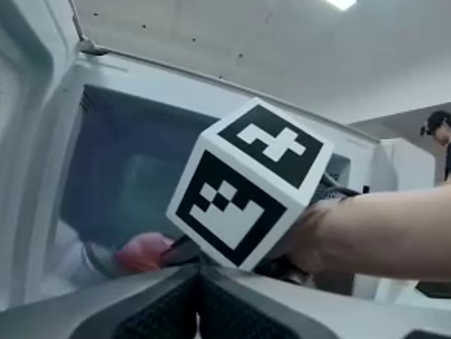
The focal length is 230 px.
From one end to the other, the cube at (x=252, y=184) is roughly 10 centimetres.
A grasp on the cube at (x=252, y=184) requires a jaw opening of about 6 centimetres.
